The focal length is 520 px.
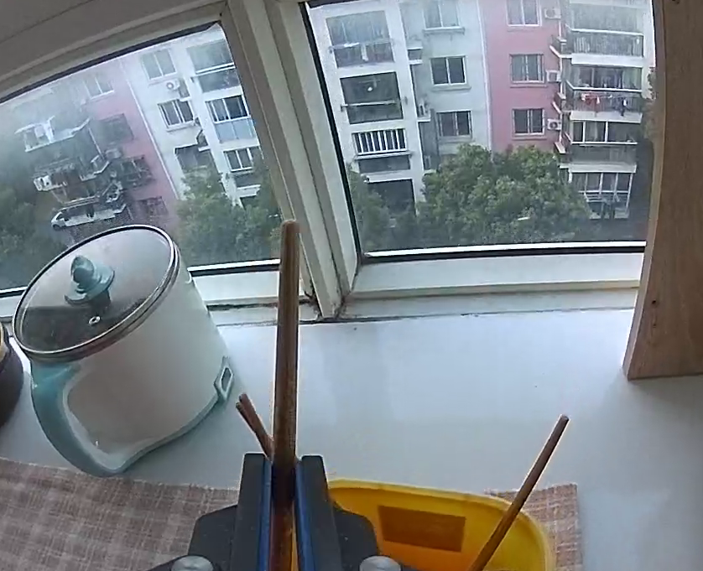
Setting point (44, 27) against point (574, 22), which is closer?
point (44, 27)

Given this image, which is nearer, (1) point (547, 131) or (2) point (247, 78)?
(2) point (247, 78)

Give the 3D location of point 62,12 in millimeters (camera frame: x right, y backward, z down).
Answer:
(-222, -328, -230)

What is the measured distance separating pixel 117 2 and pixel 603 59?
408 mm

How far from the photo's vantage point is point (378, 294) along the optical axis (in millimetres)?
547

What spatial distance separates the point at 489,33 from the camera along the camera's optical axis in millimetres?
395

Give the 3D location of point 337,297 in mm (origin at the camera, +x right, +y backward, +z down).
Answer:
(-15, -548, 12)

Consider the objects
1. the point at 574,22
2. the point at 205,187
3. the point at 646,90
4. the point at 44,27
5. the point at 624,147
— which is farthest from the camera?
the point at 205,187

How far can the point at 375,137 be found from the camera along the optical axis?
1.558 feet

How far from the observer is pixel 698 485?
0.34 meters

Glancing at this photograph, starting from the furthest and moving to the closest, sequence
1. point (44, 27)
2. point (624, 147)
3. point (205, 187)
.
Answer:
point (205, 187) > point (624, 147) > point (44, 27)

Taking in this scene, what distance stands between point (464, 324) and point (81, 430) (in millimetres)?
373

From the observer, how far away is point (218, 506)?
395 millimetres

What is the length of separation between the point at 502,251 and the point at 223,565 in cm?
51.0

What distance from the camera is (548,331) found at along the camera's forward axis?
0.49 m

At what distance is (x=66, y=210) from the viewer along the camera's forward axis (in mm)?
559

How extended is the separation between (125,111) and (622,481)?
572 millimetres

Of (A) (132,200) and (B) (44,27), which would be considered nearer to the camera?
(B) (44,27)

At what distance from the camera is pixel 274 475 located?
0.371 ft

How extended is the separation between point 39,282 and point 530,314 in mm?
495

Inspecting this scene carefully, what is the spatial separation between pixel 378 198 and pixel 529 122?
0.17m

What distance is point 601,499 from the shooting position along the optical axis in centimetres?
35.2

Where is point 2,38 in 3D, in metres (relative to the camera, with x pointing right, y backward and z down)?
(-0.293, -0.339, -0.229)
